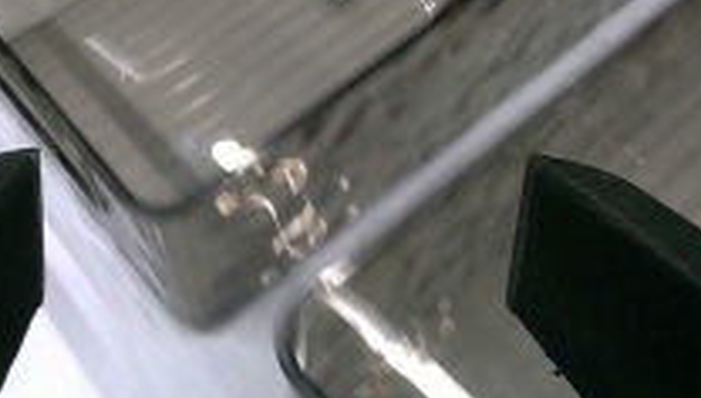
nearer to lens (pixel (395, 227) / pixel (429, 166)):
pixel (395, 227)
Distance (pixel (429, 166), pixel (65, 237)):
12.3cm
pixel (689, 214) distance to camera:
24.7cm
